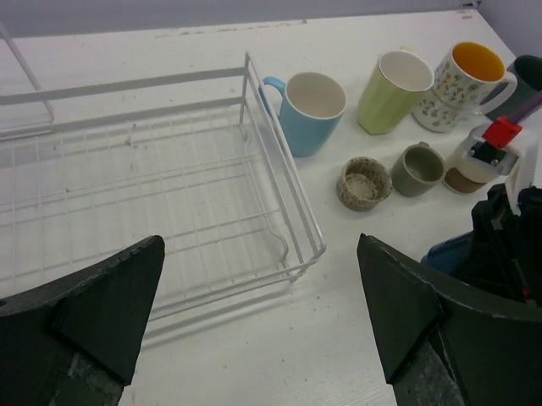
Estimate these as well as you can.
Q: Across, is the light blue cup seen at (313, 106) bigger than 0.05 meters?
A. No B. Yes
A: B. Yes
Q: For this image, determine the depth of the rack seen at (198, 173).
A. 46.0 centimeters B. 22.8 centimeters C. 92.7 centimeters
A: A. 46.0 centimeters
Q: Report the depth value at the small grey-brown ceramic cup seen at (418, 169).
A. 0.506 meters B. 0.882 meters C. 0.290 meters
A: A. 0.506 meters
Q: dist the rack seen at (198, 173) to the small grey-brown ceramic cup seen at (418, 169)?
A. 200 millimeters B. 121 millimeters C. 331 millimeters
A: C. 331 millimeters
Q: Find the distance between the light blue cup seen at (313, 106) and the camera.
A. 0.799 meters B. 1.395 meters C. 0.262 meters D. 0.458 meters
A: D. 0.458 meters
